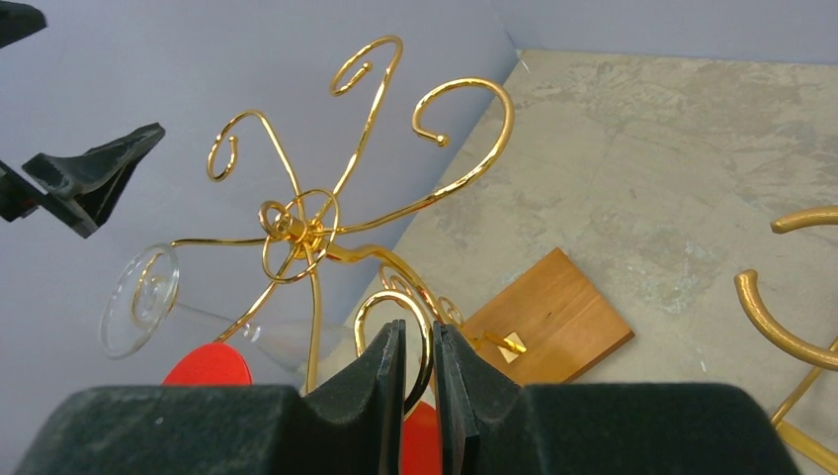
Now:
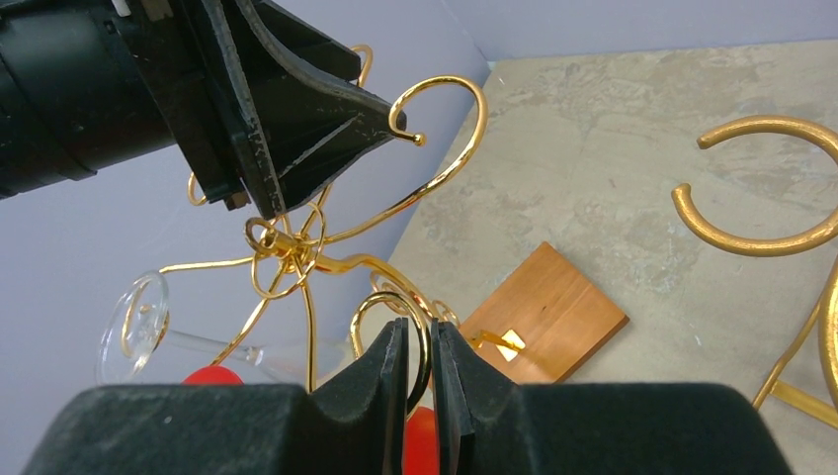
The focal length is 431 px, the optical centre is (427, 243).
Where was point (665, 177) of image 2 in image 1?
[689, 194]
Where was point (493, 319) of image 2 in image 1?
[497, 319]
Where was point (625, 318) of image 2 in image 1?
[630, 333]
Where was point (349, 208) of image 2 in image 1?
[361, 189]
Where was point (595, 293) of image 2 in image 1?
[603, 306]
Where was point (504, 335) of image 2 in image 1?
[506, 337]
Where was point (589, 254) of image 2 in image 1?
[601, 265]
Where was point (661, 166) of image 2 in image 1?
[686, 182]
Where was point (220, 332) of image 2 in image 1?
[228, 307]
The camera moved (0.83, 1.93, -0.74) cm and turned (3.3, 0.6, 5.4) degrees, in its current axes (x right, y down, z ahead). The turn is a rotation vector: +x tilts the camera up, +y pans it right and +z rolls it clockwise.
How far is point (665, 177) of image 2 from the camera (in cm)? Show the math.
Match in image 1: (689, 194)
Lens distortion: small
Without the rotation = (689, 194) rotated by (-3.3, -0.6, -5.4) degrees = (677, 195)
Shift in y = 195 - 177 = 18 px
Pixels from centre = 195 - 243 = -48 px
Depth = (focal length · move down - pixels from centre · move ahead) / shift = (431 · 1.93 - (-48) · (-0.74)) / 18 = (831.83 - 35.52) / 18 = 796.31 / 18 = 44.2 cm
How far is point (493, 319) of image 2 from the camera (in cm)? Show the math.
Match in image 1: (497, 319)
Lens distortion: small
Without the rotation = (497, 319) rotated by (-3.3, -0.6, -5.4) degrees = (501, 338)
Shift in y = 338 - 319 = 19 px
Pixels from centre = 338 - 243 = 95 px
Depth = (focal length · move down - pixels from centre · move ahead) / shift = (431 · 1.93 - 95 · (-0.74)) / 19 = (831.83 - (-70.3)) / 19 = 902.13 / 19 = 47.5 cm
